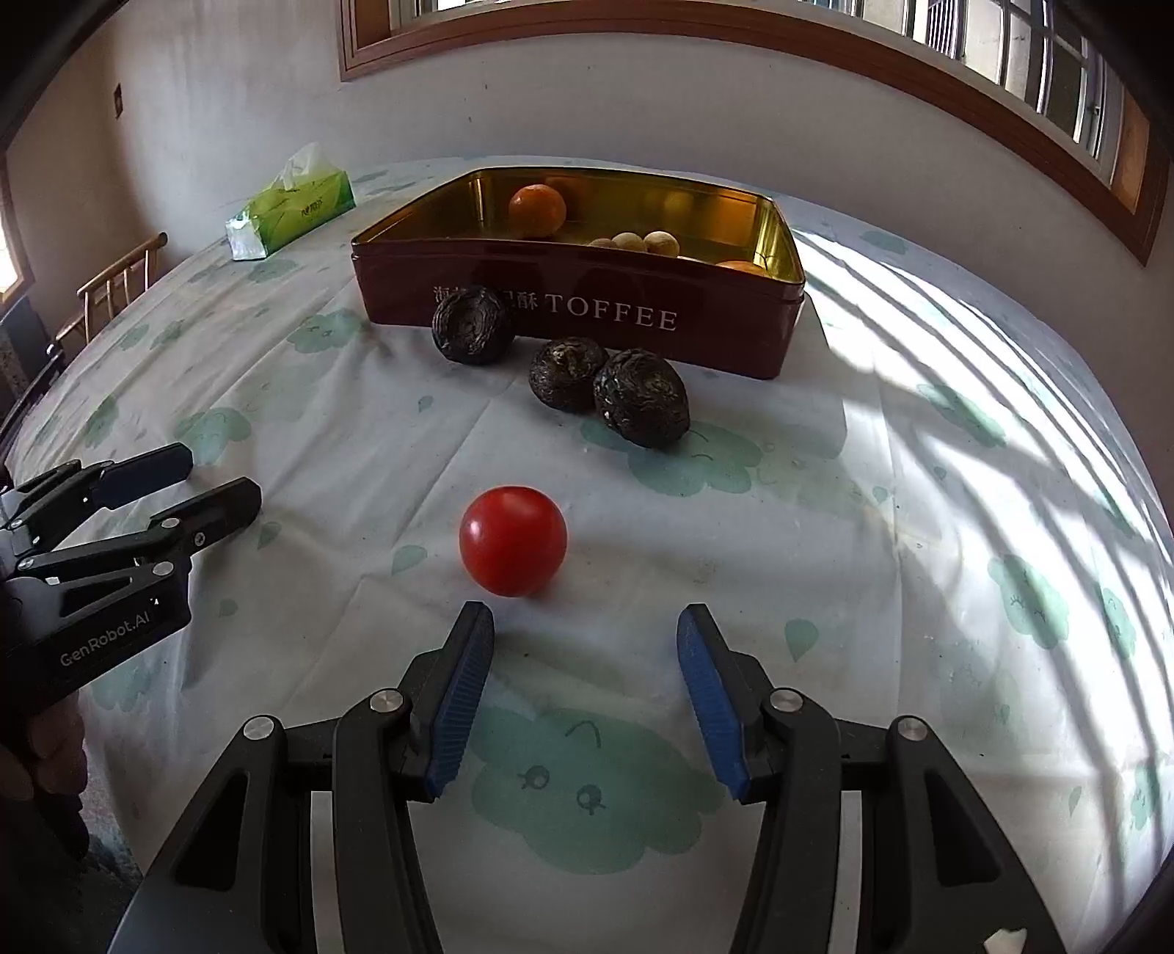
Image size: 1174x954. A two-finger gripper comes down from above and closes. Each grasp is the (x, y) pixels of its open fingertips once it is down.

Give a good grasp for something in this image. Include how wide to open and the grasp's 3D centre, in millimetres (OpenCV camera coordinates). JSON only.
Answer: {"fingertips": [[564, 458], [705, 380]], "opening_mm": 74, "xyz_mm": [22, -32, 168]}

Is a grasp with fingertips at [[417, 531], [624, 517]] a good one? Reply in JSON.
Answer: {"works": true}

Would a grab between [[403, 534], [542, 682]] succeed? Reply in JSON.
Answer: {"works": false, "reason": "slips"}

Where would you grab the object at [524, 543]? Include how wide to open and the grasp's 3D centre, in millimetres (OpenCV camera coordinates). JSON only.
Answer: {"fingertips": [[433, 576], [603, 538]], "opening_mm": 52, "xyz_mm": [-19, 18, 132]}

